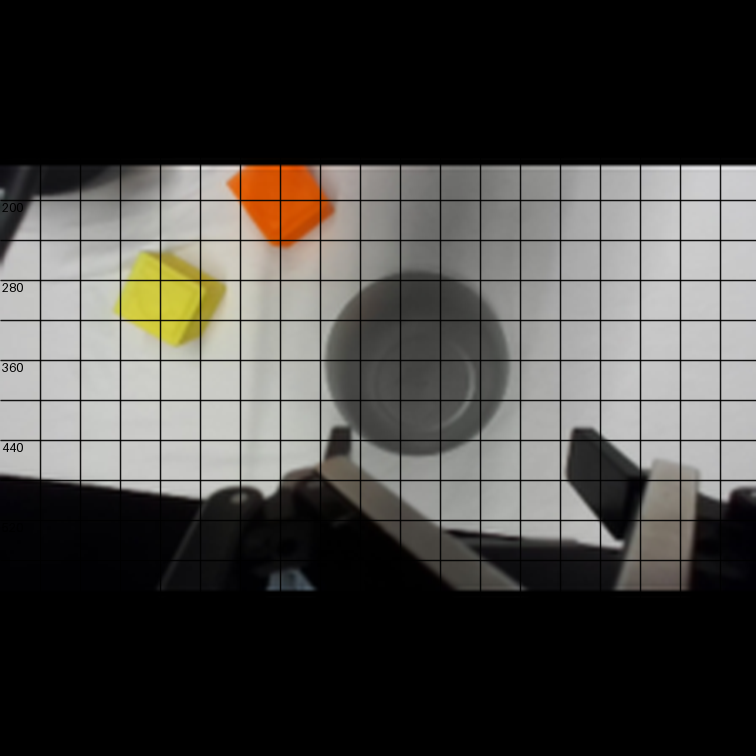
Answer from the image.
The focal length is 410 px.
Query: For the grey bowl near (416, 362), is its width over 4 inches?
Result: yes
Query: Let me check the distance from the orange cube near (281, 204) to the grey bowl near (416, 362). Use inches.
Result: about 6 inches
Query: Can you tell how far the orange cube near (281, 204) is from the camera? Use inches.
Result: about 12 inches
